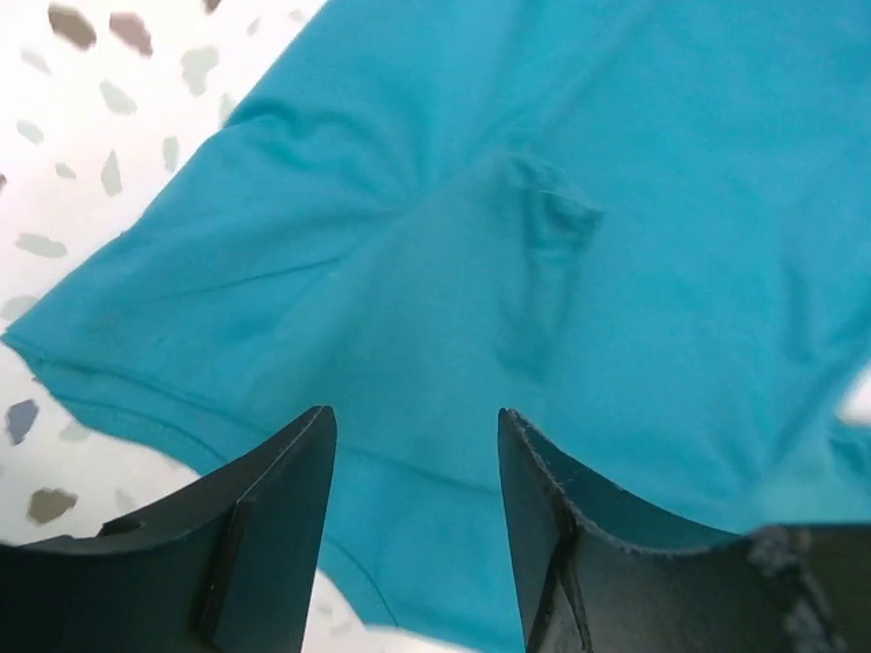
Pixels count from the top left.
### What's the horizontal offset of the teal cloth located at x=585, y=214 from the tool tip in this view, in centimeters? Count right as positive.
7.6

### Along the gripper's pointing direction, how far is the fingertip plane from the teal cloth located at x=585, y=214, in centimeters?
12.7

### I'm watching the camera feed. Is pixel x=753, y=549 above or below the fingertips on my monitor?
below

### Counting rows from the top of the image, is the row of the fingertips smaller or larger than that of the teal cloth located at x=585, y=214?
larger

